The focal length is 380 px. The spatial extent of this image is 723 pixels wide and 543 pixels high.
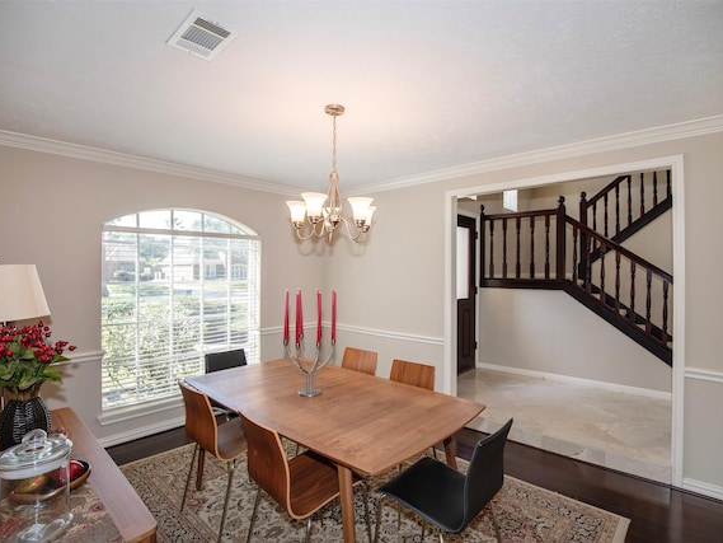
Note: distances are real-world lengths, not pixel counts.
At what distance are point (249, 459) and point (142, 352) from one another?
220cm

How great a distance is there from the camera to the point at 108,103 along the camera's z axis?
7.43 ft

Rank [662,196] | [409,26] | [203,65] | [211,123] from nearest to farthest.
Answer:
[409,26]
[203,65]
[211,123]
[662,196]

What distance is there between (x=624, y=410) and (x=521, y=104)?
11.3 ft

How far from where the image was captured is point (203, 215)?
3925 millimetres

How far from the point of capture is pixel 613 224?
5.12 metres

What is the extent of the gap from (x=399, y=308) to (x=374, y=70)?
2756 mm

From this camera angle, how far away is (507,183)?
3415 mm

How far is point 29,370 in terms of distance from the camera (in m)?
1.56

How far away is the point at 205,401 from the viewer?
210 centimetres

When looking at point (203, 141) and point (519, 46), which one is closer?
point (519, 46)

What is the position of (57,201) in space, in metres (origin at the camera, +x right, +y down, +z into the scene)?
(-2.45, -0.56, 3.01)

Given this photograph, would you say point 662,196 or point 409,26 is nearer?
point 409,26

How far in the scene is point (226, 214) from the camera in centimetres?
404

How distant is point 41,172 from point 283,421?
2.80 m

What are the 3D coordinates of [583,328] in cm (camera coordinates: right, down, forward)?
(283, 73, 479)

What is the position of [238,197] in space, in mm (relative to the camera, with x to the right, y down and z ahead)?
(-1366, -815, 4145)

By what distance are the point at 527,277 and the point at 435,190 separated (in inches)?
88.5

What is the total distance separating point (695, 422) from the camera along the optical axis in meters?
2.61

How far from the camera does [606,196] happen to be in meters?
5.01

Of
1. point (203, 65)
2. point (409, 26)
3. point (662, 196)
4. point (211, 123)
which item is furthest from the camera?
point (662, 196)

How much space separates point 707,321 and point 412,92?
2.51 metres

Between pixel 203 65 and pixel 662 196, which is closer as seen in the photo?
pixel 203 65
